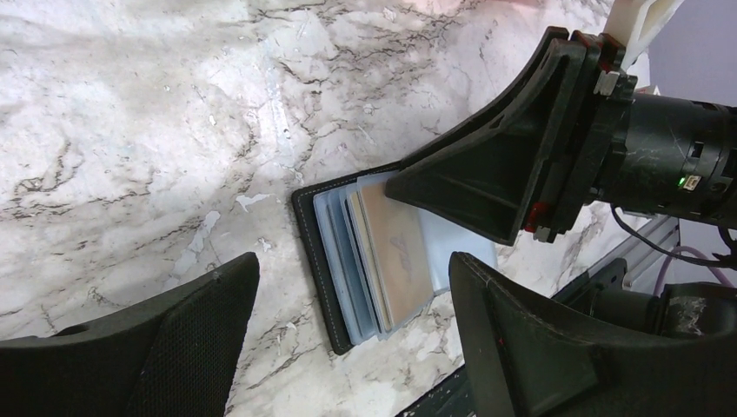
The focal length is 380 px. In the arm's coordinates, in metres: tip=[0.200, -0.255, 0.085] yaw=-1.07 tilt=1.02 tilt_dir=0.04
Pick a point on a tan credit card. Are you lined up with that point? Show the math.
Tan credit card: pixel (392, 216)
Going straight down, the gripper lands at: (275, 245)
Offset right in the image ≈ 0.074 m
Offset up in the image ≈ 0.015 m
Image right, in the arm's axes = (cos(yaw), sin(yaw)) = (cos(-1.07), sin(-1.07)) = (0.480, -0.877)
Image up, in the arm's axes = (-sin(yaw), cos(yaw)) = (0.877, 0.480)
Move = offset right · image right + offset up · image up = 0.074 · (0.480, -0.877) + 0.015 · (0.877, 0.480) = (0.049, -0.058) m
Goal = tip + move = (0.200, -0.255) + (0.049, -0.058) = (0.249, -0.313) m
Distance to move = √(0.049² + (-0.058)²) = 0.076 m
Lined up (within 0.02 m)? 0.076 ≥ 0.02, so no
